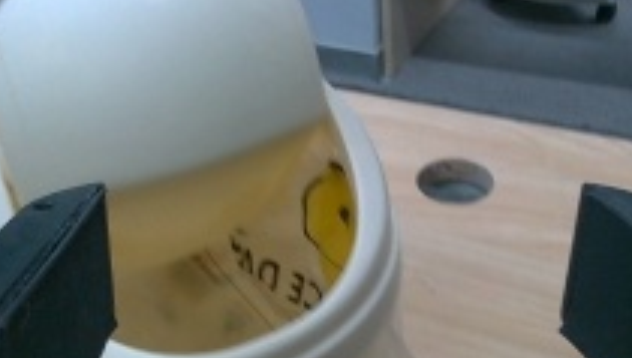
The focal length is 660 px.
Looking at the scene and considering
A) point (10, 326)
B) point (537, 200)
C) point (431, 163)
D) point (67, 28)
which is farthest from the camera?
point (431, 163)

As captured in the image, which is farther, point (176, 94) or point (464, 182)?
point (464, 182)

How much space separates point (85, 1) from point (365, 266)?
0.10 metres

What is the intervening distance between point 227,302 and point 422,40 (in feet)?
5.43

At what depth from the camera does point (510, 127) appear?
47.6 centimetres

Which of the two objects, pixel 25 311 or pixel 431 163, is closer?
pixel 25 311

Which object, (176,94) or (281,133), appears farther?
(281,133)

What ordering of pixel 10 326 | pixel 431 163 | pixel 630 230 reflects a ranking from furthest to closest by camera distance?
pixel 431 163
pixel 630 230
pixel 10 326

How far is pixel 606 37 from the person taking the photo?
1764 mm

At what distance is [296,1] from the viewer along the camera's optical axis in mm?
189

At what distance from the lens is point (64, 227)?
0.275 feet

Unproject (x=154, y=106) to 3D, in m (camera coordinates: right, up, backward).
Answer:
(-0.040, 0.018, -0.159)

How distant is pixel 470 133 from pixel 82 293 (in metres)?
0.42

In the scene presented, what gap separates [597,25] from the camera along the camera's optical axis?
1818 mm

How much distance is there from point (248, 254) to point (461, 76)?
148.9 cm

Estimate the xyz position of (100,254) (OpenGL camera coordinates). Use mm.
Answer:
(-31, -11, -93)

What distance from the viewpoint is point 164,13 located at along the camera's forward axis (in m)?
0.16

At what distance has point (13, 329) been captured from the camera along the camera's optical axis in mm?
66

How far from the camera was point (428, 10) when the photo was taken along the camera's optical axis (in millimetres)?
1842

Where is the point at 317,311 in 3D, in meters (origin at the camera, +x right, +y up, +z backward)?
(0.000, -0.034, -0.169)

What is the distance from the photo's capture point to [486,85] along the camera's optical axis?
5.380ft

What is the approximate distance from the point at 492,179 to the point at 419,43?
4.821 feet
